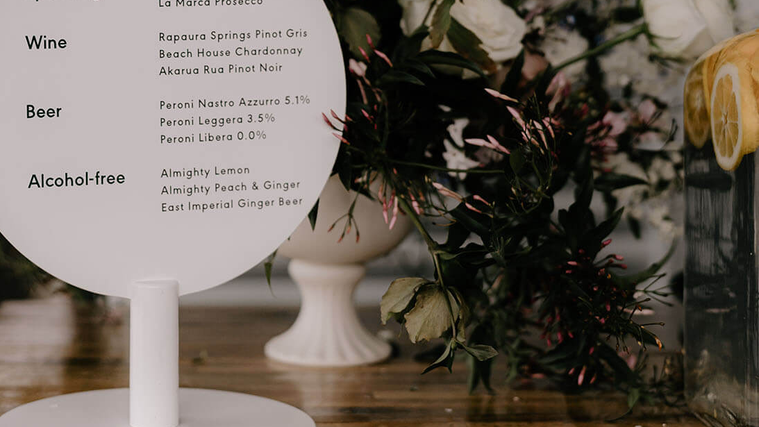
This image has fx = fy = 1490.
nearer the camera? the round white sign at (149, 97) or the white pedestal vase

the round white sign

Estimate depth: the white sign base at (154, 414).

~108.6 centimetres

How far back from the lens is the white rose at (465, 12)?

~119.4 centimetres

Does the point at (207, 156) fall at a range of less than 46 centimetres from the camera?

no

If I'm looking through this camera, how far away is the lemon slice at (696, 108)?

~115.7 centimetres

